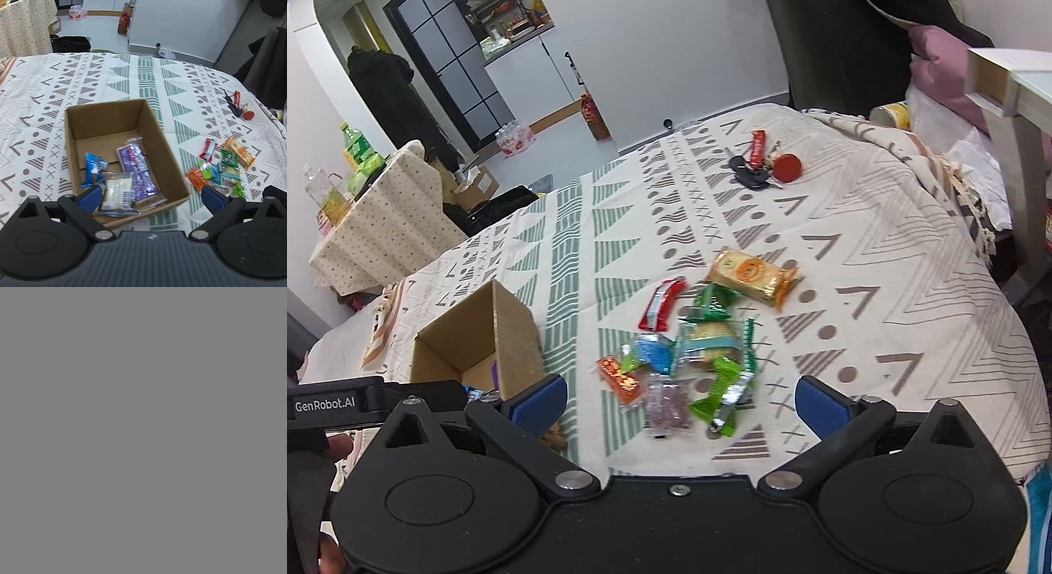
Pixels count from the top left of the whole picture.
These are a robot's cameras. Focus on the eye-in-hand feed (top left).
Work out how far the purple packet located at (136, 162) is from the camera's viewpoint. 30 centimetres.
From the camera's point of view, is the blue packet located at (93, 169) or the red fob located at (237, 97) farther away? The red fob.
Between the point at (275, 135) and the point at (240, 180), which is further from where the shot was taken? Probably the point at (275, 135).
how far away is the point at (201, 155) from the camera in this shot 38 centimetres or so.
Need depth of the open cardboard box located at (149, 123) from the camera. The camera is 31 centimetres from the open cardboard box located at (149, 123).
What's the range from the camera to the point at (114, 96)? It's about 44 centimetres away.
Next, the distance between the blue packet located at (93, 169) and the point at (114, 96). Around 24 centimetres.
